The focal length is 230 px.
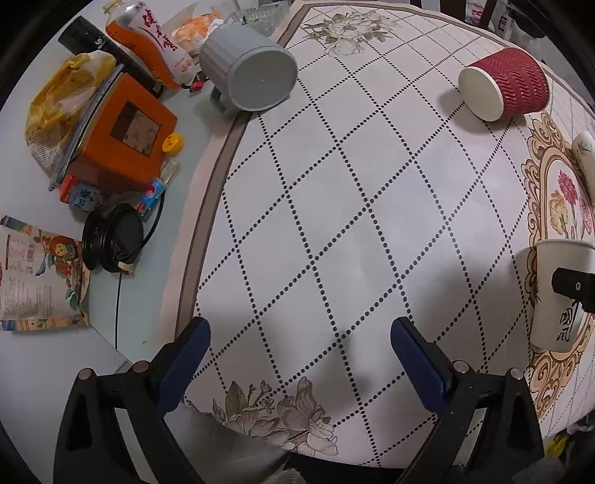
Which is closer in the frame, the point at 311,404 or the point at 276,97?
the point at 311,404

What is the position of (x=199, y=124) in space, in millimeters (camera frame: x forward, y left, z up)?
(238, 127, 162)

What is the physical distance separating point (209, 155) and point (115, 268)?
17.9 centimetres

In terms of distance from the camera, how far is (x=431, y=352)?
76 millimetres

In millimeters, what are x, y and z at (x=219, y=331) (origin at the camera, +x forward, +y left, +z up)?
(185, 70, -70)

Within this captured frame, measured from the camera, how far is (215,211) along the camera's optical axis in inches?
8.01

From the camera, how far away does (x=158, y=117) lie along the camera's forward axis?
216mm

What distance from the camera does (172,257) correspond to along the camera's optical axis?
0.211 meters

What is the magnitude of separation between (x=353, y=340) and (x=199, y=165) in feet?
0.742

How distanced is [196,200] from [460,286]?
25.3cm

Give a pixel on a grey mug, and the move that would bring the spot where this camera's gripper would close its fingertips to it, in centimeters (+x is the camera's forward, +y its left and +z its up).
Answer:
(249, 70), offset (2.1, 4.4, 19.6)

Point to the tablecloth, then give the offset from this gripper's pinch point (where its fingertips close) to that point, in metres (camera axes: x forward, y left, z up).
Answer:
(334, 208), offset (0.047, -0.029, 0.070)

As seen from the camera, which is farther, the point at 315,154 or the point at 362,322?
the point at 315,154

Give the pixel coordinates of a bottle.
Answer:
(148, 40)

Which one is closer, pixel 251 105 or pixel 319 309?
pixel 319 309

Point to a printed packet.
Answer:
(33,275)

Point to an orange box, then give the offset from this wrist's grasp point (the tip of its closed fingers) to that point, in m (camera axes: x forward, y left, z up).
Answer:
(126, 148), offset (0.051, 0.194, 0.151)

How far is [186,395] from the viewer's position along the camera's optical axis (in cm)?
18.4

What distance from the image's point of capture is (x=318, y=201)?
0.182 metres

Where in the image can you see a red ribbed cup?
(501, 87)

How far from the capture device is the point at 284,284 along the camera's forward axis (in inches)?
7.02

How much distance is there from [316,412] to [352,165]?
21.0 cm

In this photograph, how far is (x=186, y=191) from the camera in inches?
8.74
